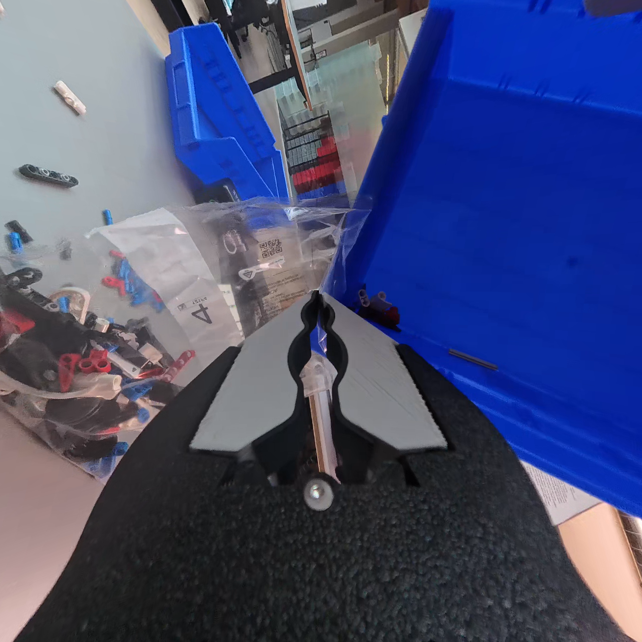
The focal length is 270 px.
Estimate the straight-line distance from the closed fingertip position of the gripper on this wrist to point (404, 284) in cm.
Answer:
9.7

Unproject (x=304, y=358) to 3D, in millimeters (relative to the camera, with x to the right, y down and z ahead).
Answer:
(-6, 15, 107)

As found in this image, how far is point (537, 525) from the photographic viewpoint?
2.01 inches

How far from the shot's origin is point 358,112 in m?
4.602

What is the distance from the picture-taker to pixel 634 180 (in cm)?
16.7

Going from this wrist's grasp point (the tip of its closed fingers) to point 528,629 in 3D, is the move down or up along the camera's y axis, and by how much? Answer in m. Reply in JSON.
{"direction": "down", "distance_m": 0.057}

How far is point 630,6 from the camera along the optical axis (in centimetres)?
10.2

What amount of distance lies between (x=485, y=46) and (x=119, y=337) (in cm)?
29.2

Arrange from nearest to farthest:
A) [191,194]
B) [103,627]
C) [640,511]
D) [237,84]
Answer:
[103,627], [640,511], [191,194], [237,84]

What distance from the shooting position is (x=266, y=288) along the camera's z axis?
16.1 centimetres

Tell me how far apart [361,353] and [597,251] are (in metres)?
0.196

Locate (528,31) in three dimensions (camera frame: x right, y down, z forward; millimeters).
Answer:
(109, -152, 141)

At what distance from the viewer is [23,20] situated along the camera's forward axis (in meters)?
0.239

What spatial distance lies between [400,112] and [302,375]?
6.54 inches

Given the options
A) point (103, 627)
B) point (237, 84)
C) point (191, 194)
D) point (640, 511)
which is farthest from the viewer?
point (237, 84)

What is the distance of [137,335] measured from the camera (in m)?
0.189

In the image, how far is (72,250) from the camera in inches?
7.66

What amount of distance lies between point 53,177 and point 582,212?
40.8cm

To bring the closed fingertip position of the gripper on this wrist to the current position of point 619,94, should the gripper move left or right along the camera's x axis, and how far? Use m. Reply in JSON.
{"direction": "right", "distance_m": 0.169}

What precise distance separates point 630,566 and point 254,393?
4.256 meters

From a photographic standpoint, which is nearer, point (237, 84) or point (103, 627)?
point (103, 627)

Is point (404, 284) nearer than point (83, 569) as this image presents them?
No

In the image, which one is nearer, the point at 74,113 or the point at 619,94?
the point at 619,94

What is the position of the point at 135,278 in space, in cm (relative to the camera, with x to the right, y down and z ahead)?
(-12.4, -2.9, 18.0)

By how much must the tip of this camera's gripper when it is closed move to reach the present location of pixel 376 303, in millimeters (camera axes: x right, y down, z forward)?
(46, 0, 70)

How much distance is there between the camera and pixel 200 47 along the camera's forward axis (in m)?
0.444

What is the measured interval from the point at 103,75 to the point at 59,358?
346 mm
